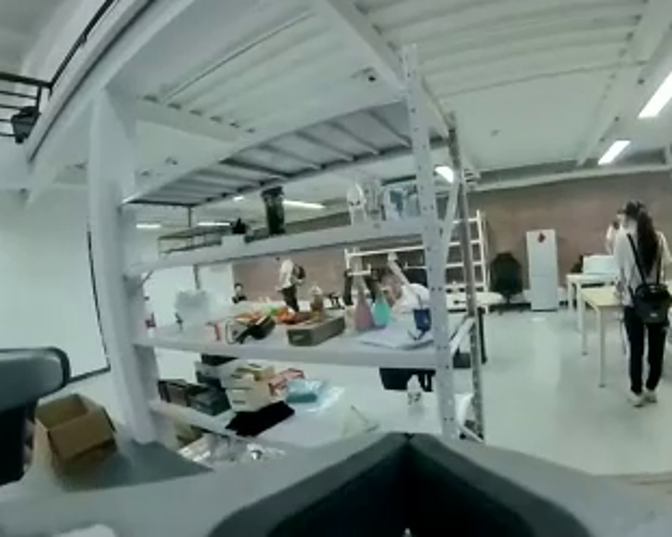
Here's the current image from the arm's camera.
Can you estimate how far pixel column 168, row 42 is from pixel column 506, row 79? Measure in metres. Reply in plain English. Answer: A string stretched from pixel column 506, row 79 to pixel column 168, row 42 would measure 2.659 m.
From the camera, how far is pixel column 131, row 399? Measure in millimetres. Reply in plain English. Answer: From where the picture was taken, pixel column 131, row 399 is about 1926 mm away.
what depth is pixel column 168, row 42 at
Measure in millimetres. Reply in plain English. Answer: Pixel column 168, row 42 appears at a camera distance of 1602 mm.
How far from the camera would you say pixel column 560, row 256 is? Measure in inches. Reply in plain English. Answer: The depth of pixel column 560, row 256 is 181.2 in.
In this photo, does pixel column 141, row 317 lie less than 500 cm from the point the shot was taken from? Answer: yes
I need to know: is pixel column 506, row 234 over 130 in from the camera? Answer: yes
